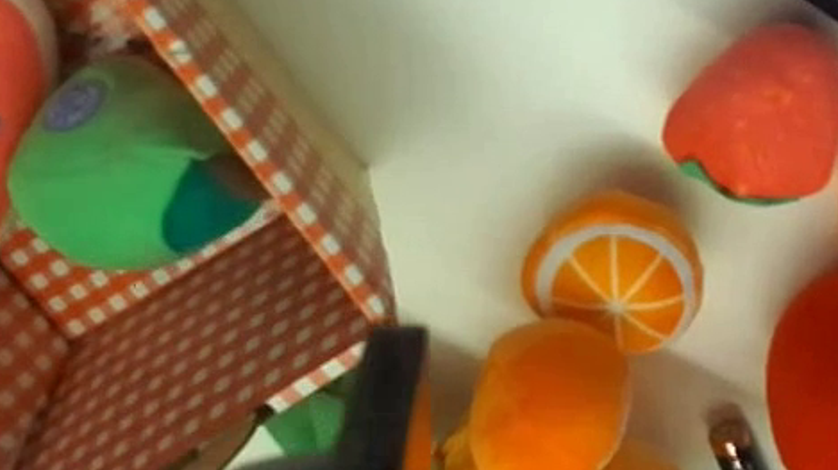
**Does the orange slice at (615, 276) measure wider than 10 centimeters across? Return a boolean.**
False

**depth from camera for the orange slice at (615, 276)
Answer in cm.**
41.5 centimeters.

